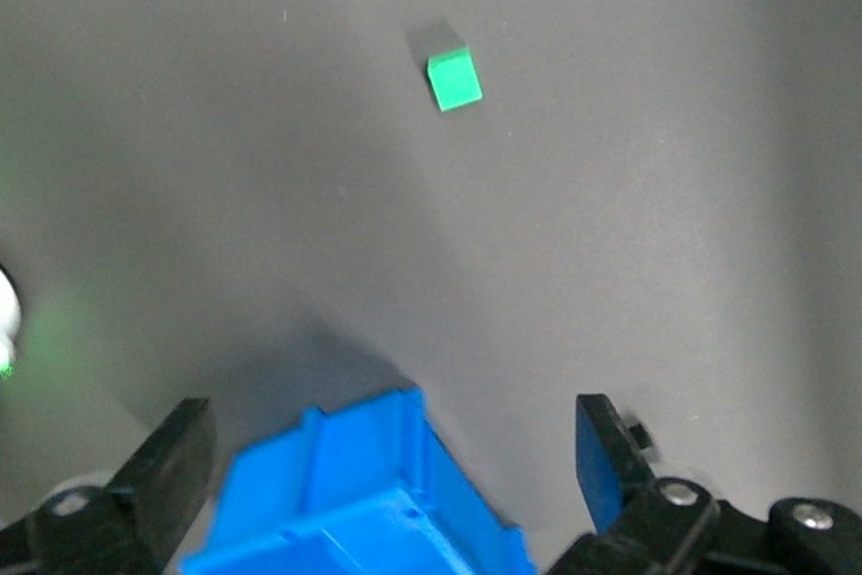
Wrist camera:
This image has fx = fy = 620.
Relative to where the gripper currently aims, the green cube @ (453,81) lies 2.3 cm to the right and 13.1 cm up.
